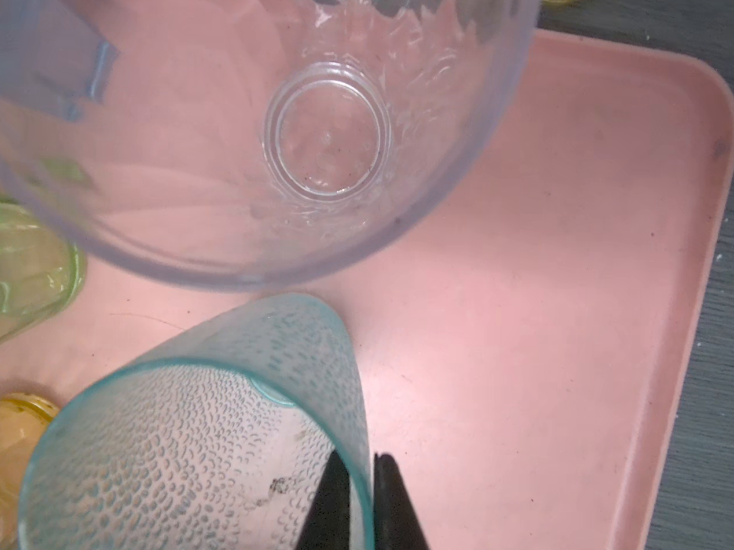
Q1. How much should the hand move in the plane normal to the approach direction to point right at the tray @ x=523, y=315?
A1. 0.081 m to the right, then 0.029 m down.

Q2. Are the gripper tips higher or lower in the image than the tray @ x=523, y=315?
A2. Lower.

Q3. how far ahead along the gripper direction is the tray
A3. 0.100 m.

